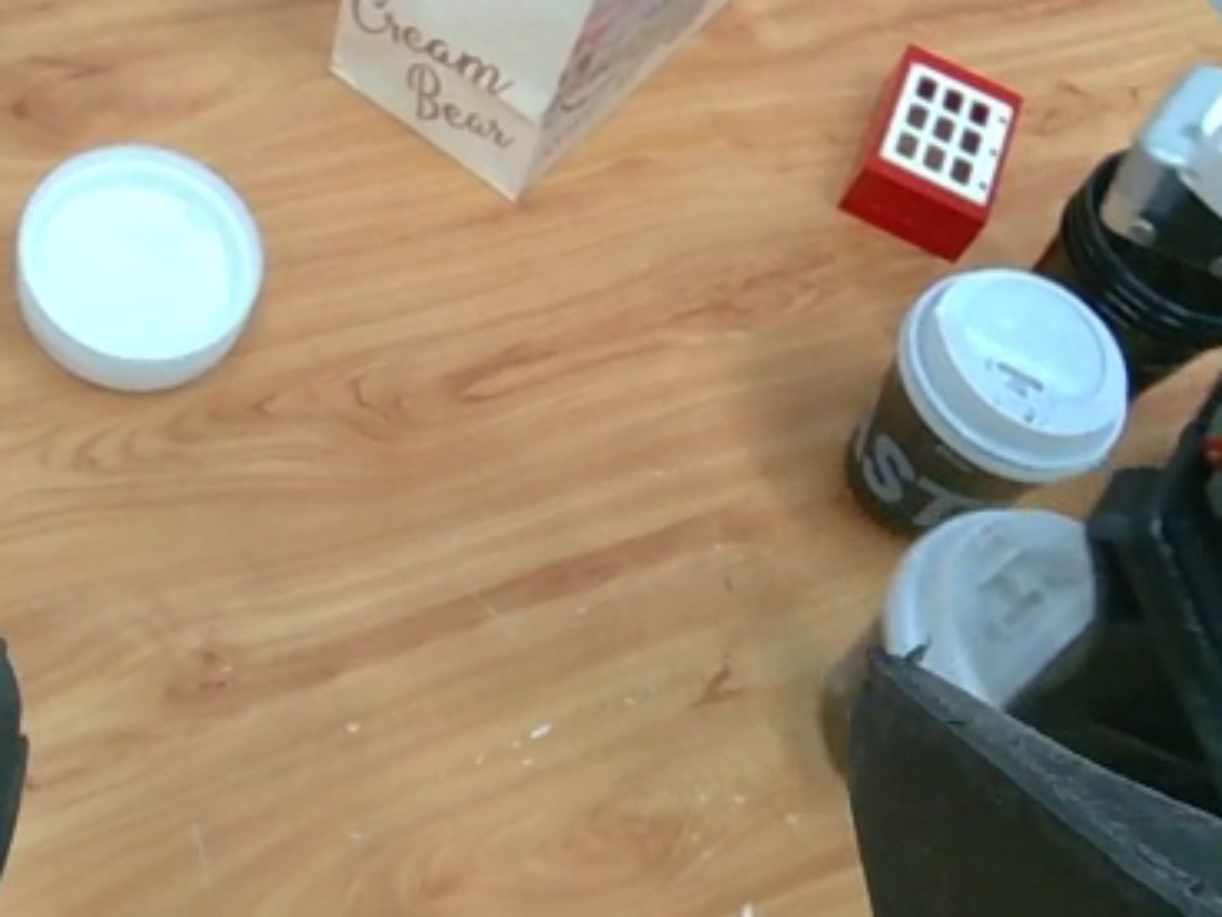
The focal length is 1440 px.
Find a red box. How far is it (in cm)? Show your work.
Location: (924, 184)
Endpoints: (870, 129), (996, 178)
Size in pixels = sqrt((996 - 870)^2 + (178 - 129)^2) = 135 px
Actual size ≈ 6.5 cm
Depth = focal length * actual size / size in pixels = 1440 * 6.5 / 135 = 69.3 cm
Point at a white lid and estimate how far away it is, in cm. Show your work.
Location: (144, 250)
Endpoints: (139, 147), (139, 390)
Size in pixels = 390 - 147 = 243 px
Actual size ≈ 9.8 cm
Depth = focal length * actual size / size in pixels = 1440 * 9.8 / 243 = 58.1 cm
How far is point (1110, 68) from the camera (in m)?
0.793
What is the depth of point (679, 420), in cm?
61.9
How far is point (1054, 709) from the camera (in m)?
0.378
